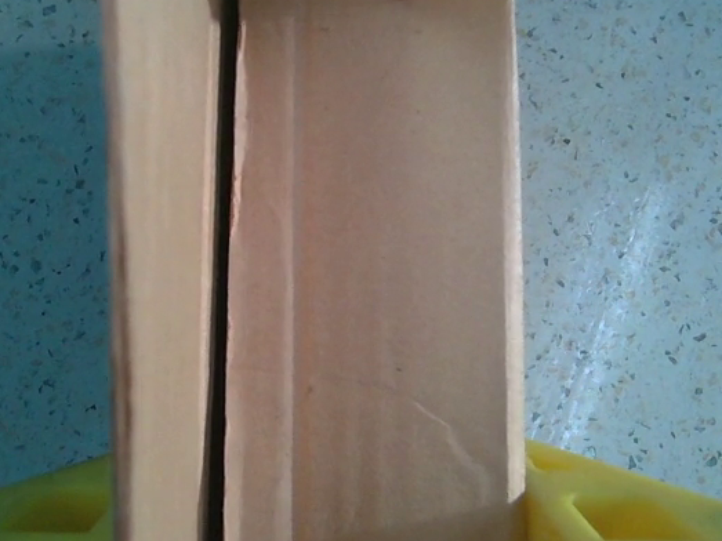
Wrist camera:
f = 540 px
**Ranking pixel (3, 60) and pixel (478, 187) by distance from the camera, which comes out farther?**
pixel (3, 60)

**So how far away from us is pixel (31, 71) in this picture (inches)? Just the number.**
6.6

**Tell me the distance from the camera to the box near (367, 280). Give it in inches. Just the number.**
2.6

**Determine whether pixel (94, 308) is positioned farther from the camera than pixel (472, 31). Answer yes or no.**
yes

